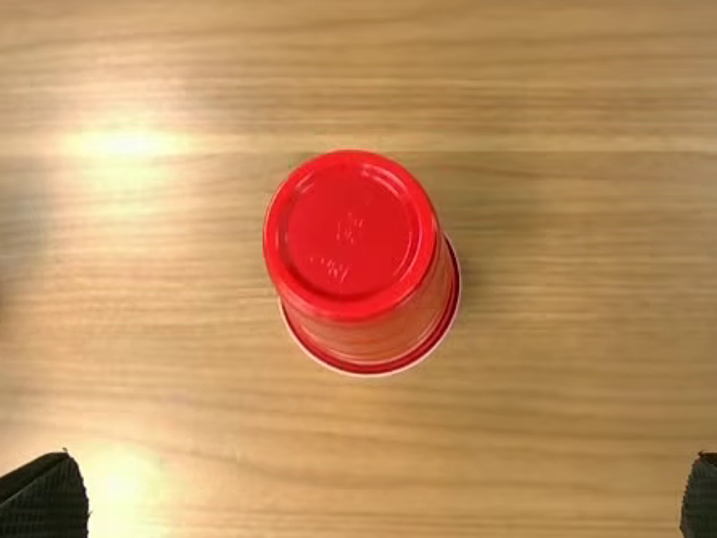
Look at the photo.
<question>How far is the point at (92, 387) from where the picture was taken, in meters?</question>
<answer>0.333</answer>
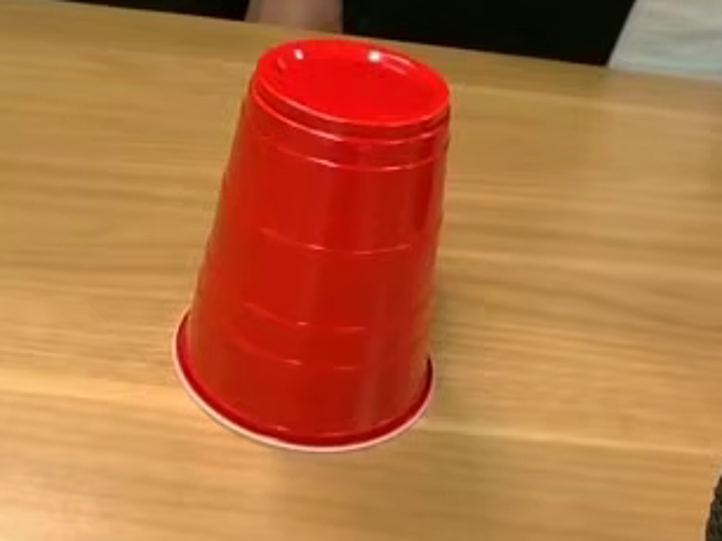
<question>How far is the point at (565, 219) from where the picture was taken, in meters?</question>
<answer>0.459</answer>
